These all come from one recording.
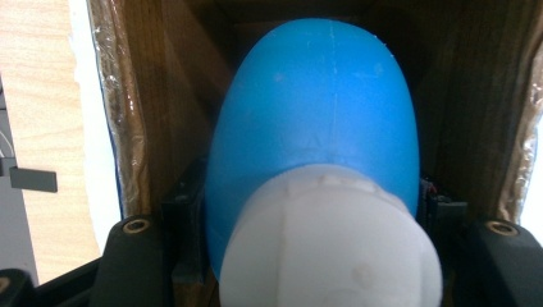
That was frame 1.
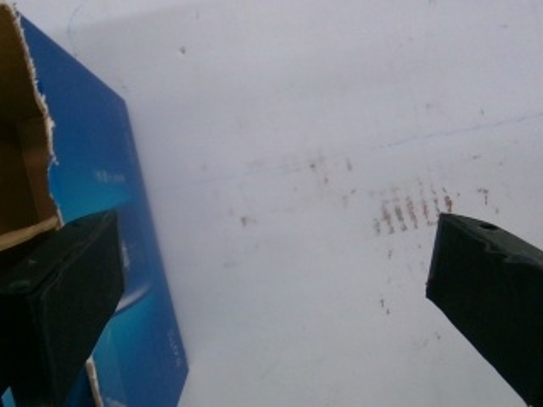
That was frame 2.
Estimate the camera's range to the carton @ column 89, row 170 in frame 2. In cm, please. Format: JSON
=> {"answer_cm": 19.4}
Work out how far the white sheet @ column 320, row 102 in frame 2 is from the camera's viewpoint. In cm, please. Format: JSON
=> {"answer_cm": 32.4}
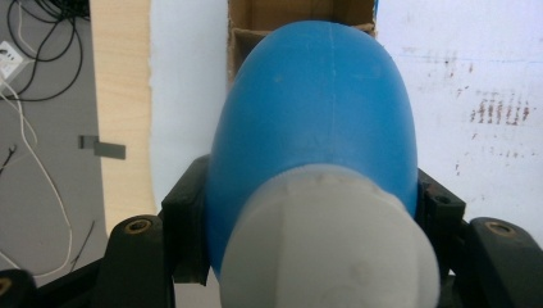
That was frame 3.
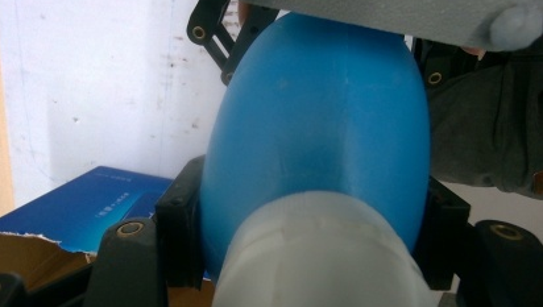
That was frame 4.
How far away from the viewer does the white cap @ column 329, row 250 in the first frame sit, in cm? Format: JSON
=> {"answer_cm": 5.0}
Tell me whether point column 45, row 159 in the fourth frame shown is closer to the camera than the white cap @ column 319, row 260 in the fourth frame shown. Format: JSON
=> {"answer": false}
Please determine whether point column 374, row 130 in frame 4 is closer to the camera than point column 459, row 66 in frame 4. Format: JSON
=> {"answer": true}
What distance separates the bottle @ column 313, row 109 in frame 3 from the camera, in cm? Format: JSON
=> {"answer_cm": 7.2}
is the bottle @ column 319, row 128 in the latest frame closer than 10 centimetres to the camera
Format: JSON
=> {"answer": true}
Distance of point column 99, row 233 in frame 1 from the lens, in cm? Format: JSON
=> {"answer_cm": 26.7}
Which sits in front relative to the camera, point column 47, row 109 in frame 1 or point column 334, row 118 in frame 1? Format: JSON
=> {"answer": "point column 334, row 118 in frame 1"}
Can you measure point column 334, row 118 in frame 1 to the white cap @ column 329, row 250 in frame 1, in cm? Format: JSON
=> {"answer_cm": 3.3}
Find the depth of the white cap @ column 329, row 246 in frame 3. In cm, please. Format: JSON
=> {"answer_cm": 5.0}
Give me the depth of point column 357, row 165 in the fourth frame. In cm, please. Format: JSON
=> {"answer_cm": 6.4}
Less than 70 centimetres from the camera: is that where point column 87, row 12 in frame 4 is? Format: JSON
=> {"answer": true}
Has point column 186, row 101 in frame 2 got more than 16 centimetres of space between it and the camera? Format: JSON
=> {"answer": true}
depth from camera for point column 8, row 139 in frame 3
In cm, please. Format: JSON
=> {"answer_cm": 106.1}
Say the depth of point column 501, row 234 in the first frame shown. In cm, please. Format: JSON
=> {"answer_cm": 6.4}
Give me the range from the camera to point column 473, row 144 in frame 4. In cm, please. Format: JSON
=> {"answer_cm": 45.9}
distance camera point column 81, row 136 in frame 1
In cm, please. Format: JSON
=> {"answer_cm": 25.6}
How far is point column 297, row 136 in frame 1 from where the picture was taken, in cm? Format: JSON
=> {"answer_cm": 6.9}
